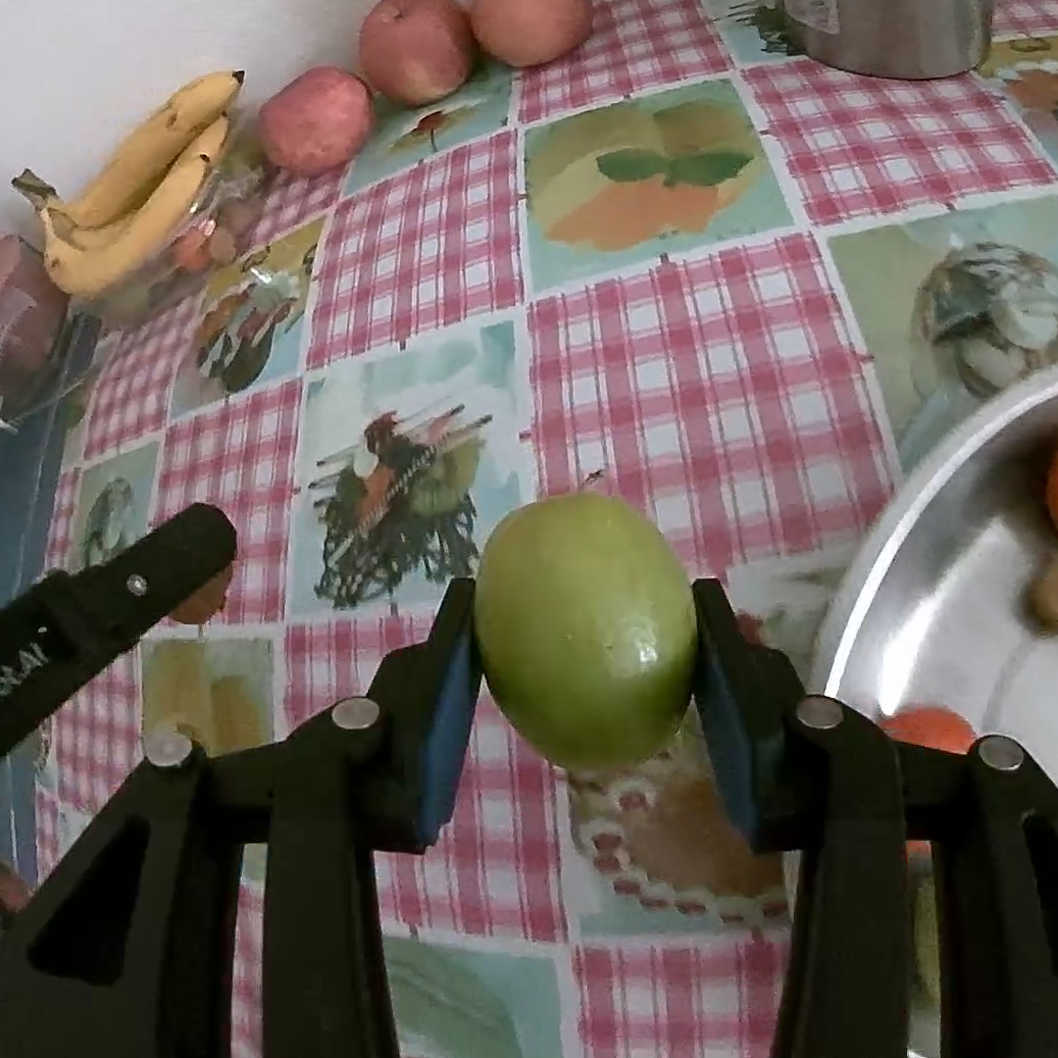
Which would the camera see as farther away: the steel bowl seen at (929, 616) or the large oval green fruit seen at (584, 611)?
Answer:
The steel bowl.
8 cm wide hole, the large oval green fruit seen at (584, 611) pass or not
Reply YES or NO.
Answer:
YES.
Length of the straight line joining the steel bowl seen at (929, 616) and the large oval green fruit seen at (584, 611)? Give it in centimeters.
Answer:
12.6 cm.
